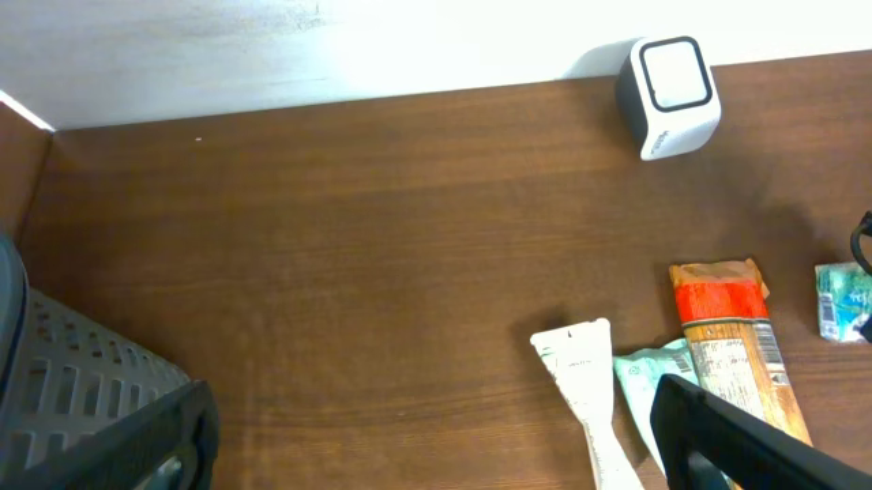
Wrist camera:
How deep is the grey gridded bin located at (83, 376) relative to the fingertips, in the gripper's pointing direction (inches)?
5.6
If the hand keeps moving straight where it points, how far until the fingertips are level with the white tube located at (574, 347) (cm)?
27.7
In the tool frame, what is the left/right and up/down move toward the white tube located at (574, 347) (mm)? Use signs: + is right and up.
(134, -210)
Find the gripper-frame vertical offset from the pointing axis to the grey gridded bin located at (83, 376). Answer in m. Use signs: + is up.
-0.126
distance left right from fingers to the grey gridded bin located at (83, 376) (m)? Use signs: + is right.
-0.226
